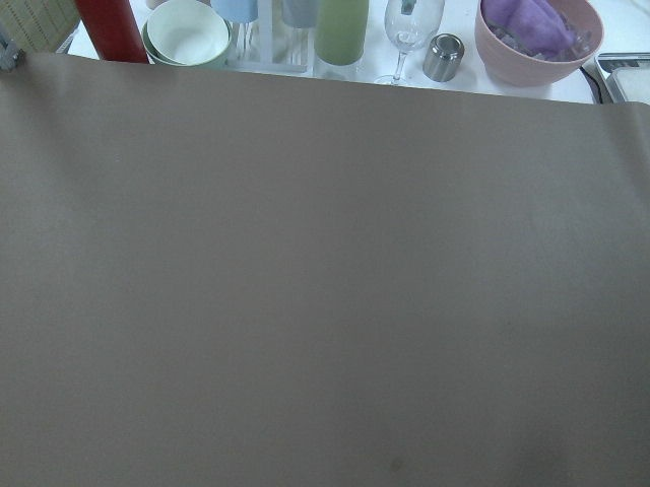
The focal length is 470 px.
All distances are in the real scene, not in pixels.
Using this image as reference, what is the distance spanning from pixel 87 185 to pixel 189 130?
0.501 ft

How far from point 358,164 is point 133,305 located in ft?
1.082

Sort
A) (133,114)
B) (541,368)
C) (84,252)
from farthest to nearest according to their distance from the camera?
(133,114), (84,252), (541,368)

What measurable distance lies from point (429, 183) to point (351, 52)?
0.933 ft

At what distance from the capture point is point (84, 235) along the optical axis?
55.8cm

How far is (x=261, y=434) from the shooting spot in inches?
17.36

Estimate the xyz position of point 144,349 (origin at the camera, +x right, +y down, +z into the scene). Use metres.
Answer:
(-0.185, 0.106, 0.483)

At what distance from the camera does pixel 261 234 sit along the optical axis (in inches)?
22.32

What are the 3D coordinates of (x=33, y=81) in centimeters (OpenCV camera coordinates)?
(-43.6, -24.6, 70.1)

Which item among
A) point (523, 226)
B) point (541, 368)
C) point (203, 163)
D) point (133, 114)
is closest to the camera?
point (541, 368)

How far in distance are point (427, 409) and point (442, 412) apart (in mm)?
15

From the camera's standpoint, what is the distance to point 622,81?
0.920 m

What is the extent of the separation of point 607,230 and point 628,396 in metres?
0.211

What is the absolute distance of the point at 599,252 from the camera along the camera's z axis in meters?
0.568

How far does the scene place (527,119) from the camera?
0.702m

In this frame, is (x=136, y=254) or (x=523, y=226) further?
(x=523, y=226)

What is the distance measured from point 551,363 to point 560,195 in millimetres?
239

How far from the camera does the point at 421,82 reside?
35.10 inches

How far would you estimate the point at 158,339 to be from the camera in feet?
1.605

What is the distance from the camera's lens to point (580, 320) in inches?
20.36

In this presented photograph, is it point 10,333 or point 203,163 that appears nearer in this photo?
point 10,333

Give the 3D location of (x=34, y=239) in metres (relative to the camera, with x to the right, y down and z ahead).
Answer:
(-0.342, -0.007, 0.552)

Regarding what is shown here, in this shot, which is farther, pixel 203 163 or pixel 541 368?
pixel 203 163
